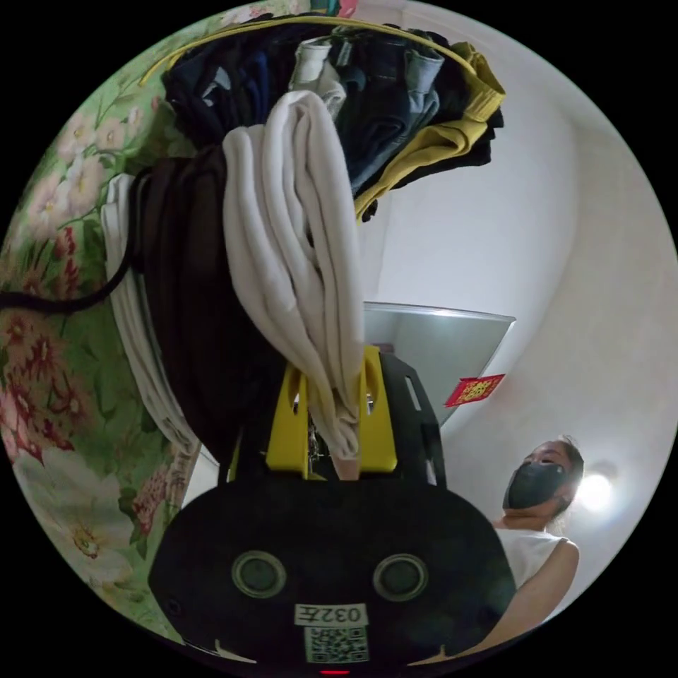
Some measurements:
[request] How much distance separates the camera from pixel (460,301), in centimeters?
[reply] 130 cm
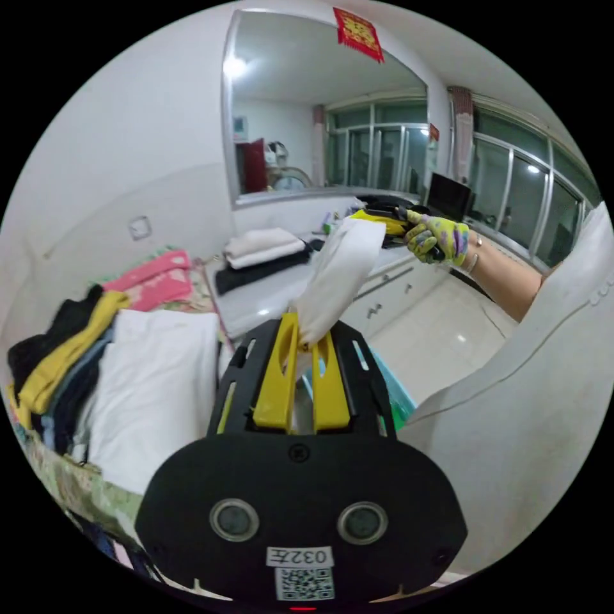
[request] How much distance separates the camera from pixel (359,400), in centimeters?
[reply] 7 cm
